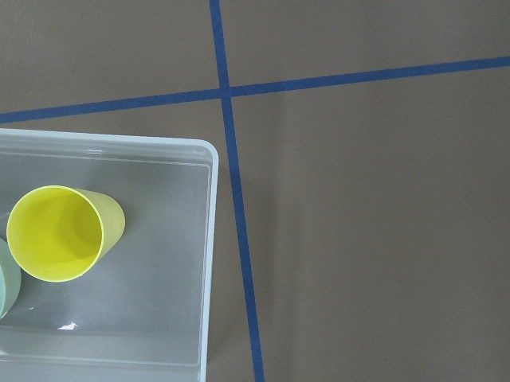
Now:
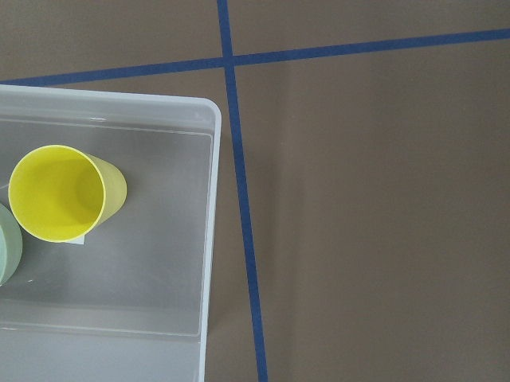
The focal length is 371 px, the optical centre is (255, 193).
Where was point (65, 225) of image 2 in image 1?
[64, 261]
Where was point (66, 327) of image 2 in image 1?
[66, 358]
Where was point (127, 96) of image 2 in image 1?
[124, 139]
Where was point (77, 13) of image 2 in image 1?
[74, 45]
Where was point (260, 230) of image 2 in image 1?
[258, 260]
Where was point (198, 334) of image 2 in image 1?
[197, 364]
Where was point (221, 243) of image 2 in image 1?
[219, 273]
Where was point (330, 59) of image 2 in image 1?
[326, 89]
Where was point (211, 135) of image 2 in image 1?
[209, 167]
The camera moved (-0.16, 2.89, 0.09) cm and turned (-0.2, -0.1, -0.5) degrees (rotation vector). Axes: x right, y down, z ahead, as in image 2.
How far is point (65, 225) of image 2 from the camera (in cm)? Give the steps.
In image 1: (64, 261)
Lens distortion: small
With the camera's turn undone = (64, 261) rotated by (0.2, 0.1, 0.5) degrees = (64, 258)
Shift in y = 258 - 225 = 33 px
Pixels from centre = 258 - 193 = 65 px
Depth = (focal length * move down - pixels from centre * move ahead) / shift = (371 * 2.89 - 65 * 0.09) / 33 = (1072.19 - 5.85) / 33 = 1066.34 / 33 = 32.3 cm
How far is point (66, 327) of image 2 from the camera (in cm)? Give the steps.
In image 1: (66, 358)
Lens distortion: small
With the camera's turn undone = (66, 358) rotated by (0.2, 0.1, 0.5) degrees = (66, 355)
Shift in y = 355 - 327 = 28 px
Pixels from centre = 355 - 193 = 162 px
Depth = (focal length * move down - pixels from centre * move ahead) / shift = (371 * 2.89 - 162 * 0.09) / 28 = (1072.19 - 14.58) / 28 = 1057.61 / 28 = 37.8 cm
